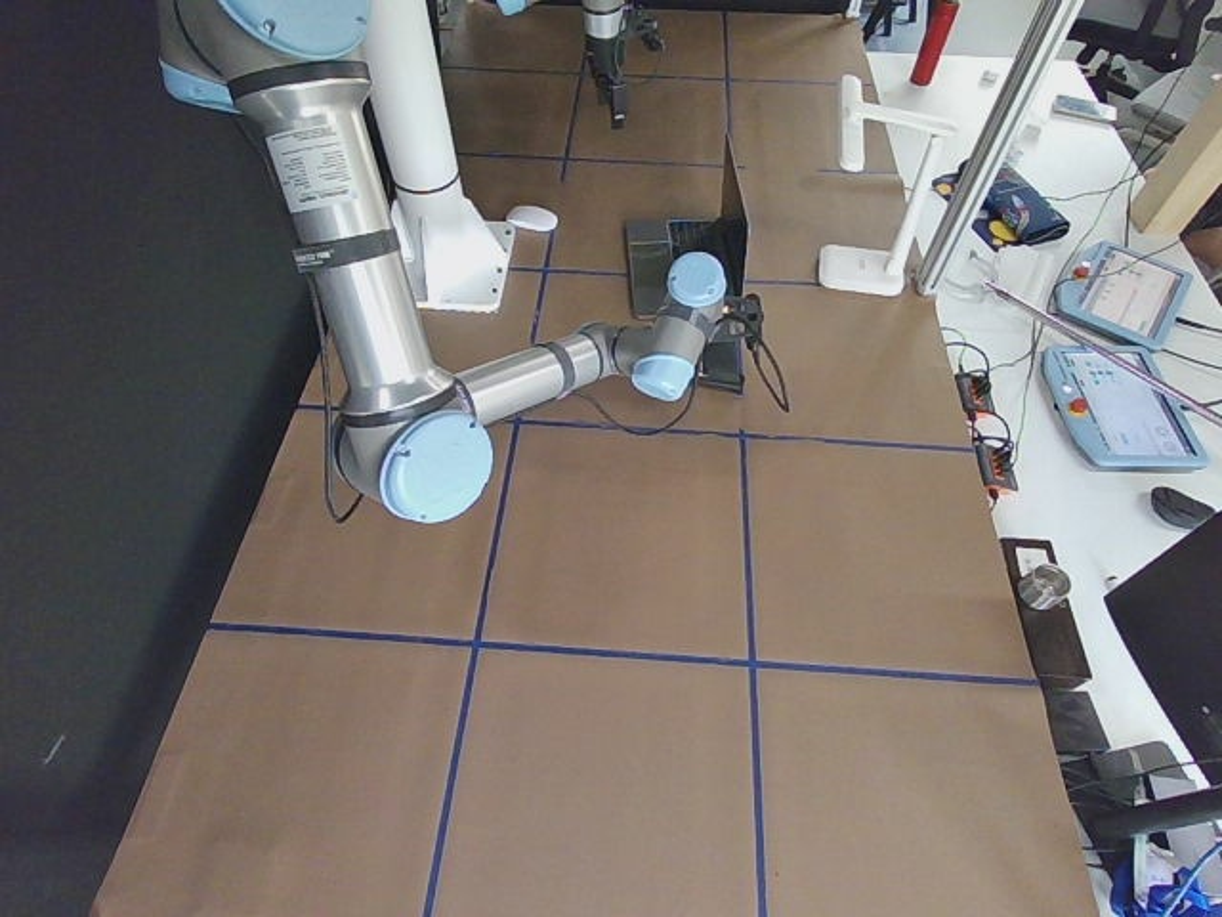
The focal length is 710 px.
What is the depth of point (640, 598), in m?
1.061
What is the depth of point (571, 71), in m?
1.953
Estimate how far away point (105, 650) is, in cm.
96.4
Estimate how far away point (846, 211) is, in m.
1.610
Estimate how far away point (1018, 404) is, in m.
1.398
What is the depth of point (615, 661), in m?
1.007
